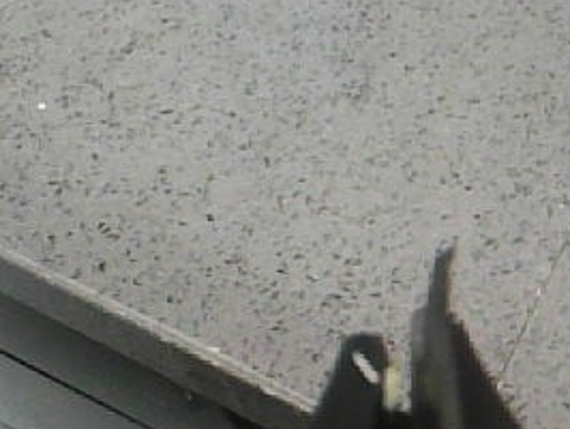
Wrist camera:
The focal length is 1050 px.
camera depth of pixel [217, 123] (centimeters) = 35.2
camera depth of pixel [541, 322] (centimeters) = 30.1
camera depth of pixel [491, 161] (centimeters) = 33.1
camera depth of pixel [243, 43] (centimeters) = 36.8
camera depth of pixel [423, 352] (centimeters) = 10.7
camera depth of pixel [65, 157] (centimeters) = 35.1
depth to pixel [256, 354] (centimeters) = 30.7
